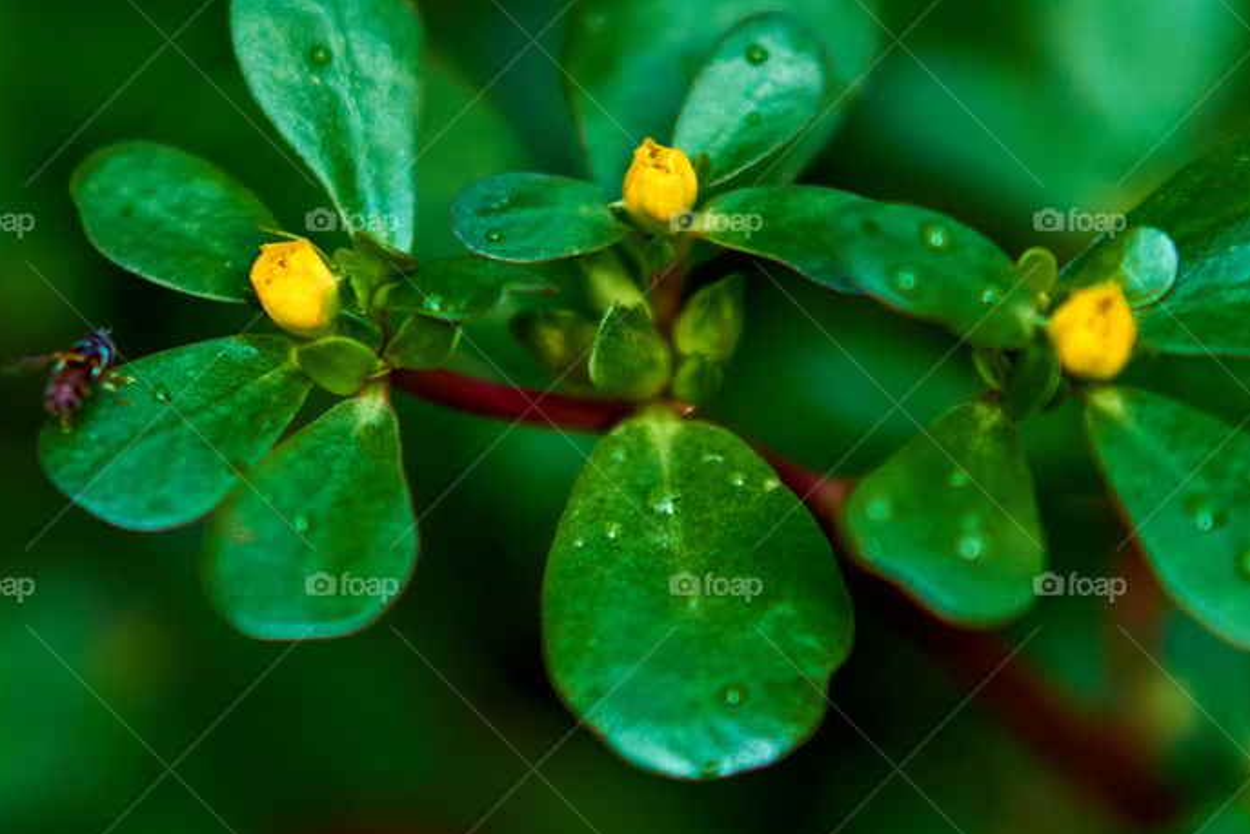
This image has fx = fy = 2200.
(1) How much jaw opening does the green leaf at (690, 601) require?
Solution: Approximately 1.7 cm.
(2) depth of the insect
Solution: Approximately 13.0 cm.
